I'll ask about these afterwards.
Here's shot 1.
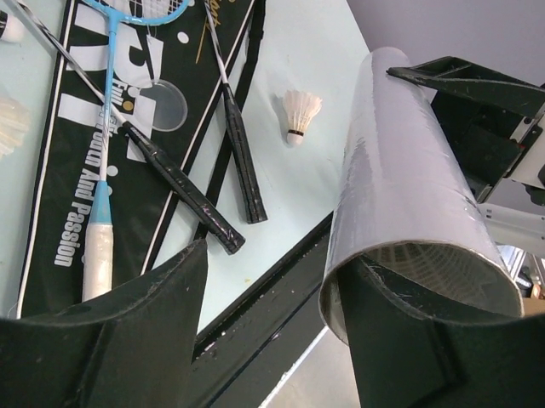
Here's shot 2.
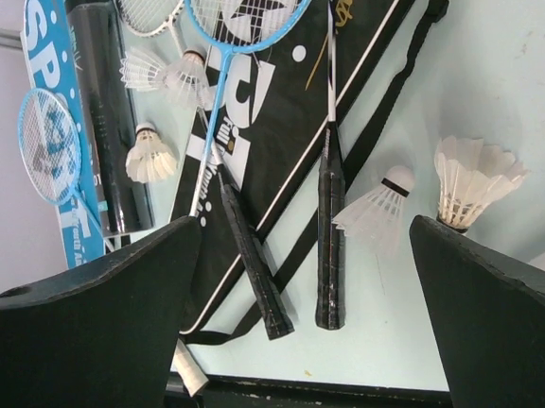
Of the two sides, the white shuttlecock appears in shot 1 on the left.
